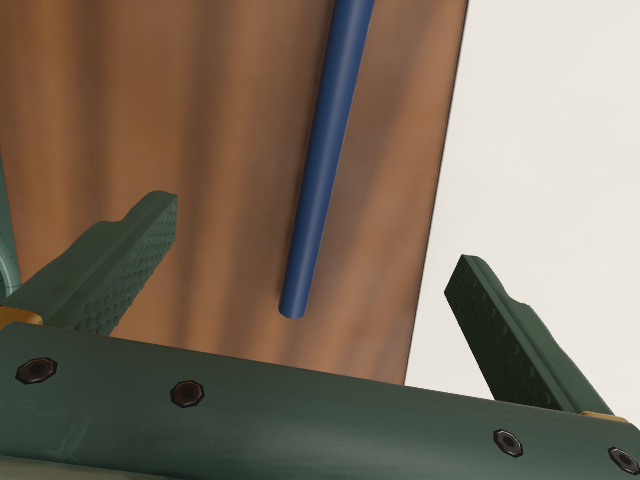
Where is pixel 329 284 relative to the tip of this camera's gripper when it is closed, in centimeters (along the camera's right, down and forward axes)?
(0.5, 2.3, 6.8)

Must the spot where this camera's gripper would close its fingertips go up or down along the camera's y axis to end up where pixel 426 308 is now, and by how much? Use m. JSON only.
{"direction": "down", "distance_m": 0.037}

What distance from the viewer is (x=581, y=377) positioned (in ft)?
0.331

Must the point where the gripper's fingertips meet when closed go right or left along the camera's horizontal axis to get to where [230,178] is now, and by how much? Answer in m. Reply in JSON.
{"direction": "left", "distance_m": 0.044}

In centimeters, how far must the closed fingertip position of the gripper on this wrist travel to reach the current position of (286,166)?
5.5

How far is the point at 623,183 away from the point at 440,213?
3.48 inches

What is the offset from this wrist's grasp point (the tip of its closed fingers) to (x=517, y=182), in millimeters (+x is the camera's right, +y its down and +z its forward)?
(96, -31, 36)

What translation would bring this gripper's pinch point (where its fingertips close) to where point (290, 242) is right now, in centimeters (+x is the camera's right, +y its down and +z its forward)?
(-1.5, -0.1, 4.5)

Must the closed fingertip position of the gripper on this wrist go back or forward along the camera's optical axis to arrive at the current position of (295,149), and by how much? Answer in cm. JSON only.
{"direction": "forward", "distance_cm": 3.2}

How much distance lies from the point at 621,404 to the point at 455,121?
0.235m

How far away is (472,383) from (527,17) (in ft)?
0.684

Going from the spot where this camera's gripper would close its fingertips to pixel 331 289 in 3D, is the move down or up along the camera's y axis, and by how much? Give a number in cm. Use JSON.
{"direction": "down", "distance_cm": 2.6}

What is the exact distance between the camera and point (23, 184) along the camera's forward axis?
193mm

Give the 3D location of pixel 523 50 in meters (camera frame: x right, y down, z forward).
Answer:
(0.085, -0.079, 0.162)

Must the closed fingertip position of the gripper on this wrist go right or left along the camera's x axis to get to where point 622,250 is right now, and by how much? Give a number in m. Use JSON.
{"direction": "right", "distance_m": 0.161}

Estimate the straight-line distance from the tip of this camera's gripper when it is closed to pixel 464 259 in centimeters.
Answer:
5.7

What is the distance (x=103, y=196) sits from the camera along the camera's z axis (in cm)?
19.6

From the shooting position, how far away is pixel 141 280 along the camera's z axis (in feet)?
0.395

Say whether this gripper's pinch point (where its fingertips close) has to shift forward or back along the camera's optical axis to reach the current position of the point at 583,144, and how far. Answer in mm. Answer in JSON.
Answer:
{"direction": "forward", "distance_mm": 27}

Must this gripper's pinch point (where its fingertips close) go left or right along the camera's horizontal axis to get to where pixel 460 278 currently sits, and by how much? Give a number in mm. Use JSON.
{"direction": "right", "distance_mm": 54}
